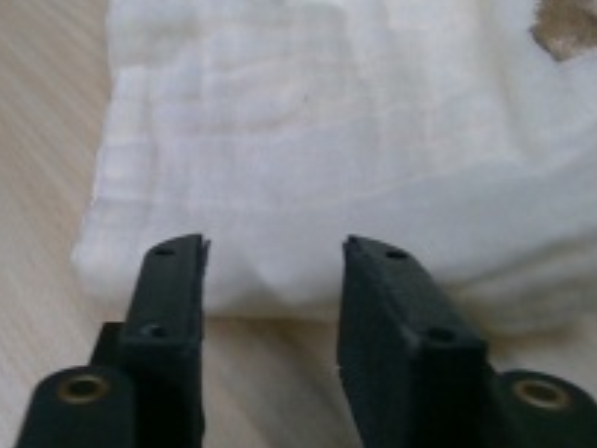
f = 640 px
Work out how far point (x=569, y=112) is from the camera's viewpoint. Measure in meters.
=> 0.148 m
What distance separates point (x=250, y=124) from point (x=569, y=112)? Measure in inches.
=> 2.7 in
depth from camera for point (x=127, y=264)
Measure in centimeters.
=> 12.0 cm
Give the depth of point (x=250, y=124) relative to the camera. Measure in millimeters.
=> 143 mm
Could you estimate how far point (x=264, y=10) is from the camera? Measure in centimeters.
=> 16.6 cm
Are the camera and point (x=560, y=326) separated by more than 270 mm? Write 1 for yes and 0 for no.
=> 0
